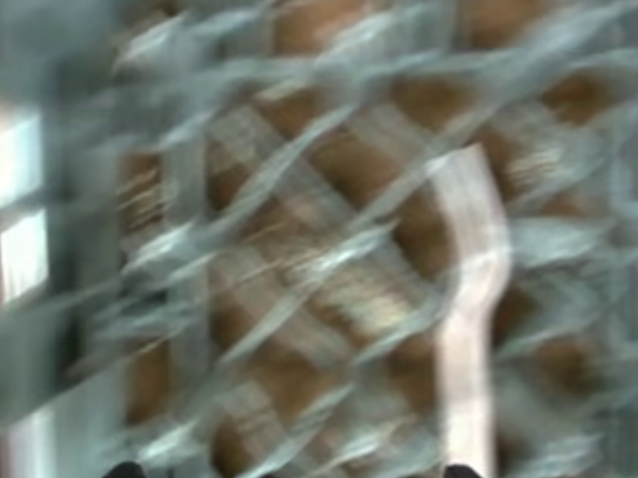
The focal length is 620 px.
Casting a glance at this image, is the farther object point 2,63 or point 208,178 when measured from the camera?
point 208,178

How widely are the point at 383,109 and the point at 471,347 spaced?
0.098 meters

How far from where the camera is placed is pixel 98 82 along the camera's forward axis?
23.6 cm

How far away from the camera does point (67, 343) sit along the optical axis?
22.8cm

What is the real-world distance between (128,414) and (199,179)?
100mm

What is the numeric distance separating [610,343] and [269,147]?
0.150 meters

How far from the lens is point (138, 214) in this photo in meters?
0.243

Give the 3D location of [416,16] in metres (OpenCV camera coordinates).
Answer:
(0.036, -0.082, 0.234)

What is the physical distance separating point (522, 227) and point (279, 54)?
0.114 m

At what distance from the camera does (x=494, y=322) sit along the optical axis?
0.240 m

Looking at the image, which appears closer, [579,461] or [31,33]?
[31,33]

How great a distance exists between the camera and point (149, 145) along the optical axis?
24.0 centimetres

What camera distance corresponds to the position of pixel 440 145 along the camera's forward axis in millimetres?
239

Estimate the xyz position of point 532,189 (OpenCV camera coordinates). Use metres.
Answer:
(0.080, -0.018, 0.238)

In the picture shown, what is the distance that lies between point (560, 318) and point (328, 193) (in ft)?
0.331

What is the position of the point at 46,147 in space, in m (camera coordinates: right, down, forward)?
(-0.099, -0.033, 0.222)

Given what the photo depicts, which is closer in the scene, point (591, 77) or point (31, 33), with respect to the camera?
point (31, 33)

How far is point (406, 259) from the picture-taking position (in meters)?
0.241

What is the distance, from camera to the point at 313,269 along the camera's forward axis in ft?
0.796

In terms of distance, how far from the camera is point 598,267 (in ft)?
0.775

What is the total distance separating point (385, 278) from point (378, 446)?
6.6 centimetres
